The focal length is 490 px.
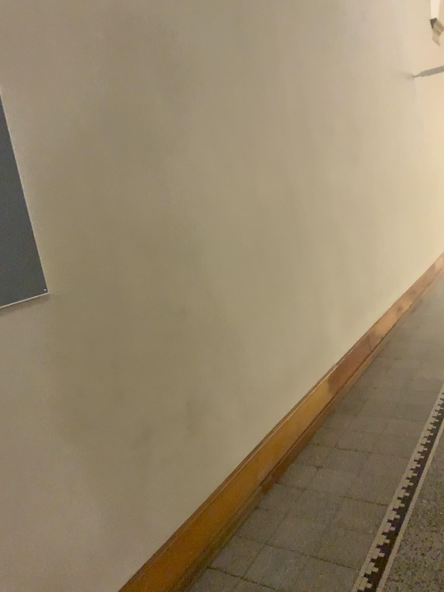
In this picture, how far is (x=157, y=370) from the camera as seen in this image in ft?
6.07

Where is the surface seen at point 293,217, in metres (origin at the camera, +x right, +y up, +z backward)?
(0.42, 0.42, -2.86)

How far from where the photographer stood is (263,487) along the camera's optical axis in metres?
2.37

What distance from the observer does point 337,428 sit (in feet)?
9.37

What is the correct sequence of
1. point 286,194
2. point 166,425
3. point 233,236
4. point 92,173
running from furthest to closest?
1. point 286,194
2. point 233,236
3. point 166,425
4. point 92,173

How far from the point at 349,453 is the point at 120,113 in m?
2.00

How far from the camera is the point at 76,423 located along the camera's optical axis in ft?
5.00

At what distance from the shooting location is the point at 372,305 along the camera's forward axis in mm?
4102

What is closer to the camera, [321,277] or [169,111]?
[169,111]

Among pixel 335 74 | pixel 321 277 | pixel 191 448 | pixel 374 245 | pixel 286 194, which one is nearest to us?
pixel 191 448

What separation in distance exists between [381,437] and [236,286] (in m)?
1.20

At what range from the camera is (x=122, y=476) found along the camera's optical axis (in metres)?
1.68

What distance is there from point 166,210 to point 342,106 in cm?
229

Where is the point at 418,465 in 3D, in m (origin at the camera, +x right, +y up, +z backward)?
(0.96, -0.85, -2.38)

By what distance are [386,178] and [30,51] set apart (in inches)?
147

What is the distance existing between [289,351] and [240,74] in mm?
1480

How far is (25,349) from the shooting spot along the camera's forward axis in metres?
1.39

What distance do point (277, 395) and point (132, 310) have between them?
1.19m

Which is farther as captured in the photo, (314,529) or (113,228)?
(314,529)

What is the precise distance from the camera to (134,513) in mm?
1716

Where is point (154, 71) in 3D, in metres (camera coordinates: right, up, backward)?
(-0.25, 0.84, -1.89)

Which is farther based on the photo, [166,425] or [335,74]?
[335,74]

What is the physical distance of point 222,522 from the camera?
2.10 meters
